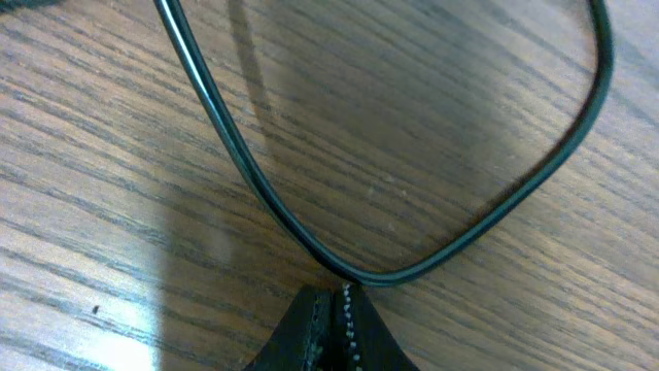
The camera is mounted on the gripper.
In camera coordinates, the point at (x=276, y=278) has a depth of 9.8 cm.
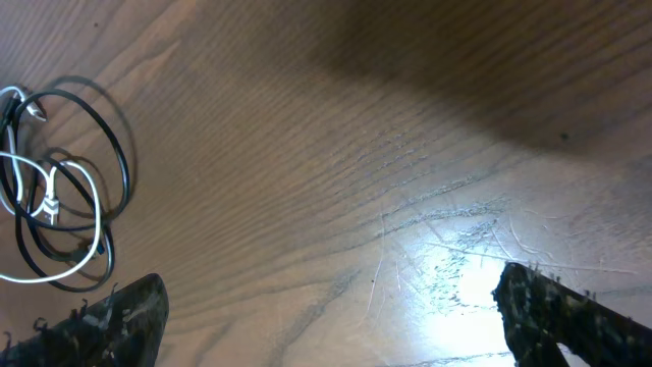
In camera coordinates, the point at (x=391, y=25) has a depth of 15.6 cm.
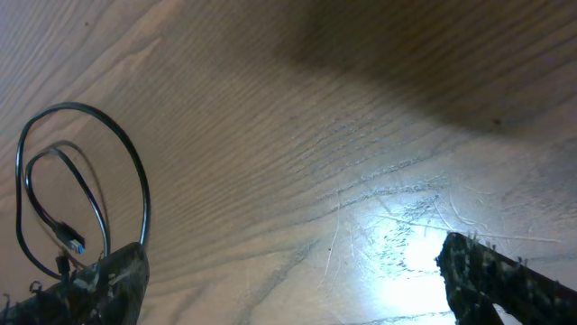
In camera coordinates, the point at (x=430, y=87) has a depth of 14.8 cm.
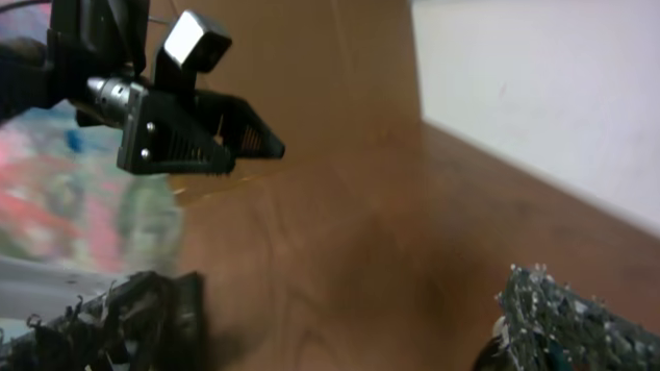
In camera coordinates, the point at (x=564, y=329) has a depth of 7.0 cm.
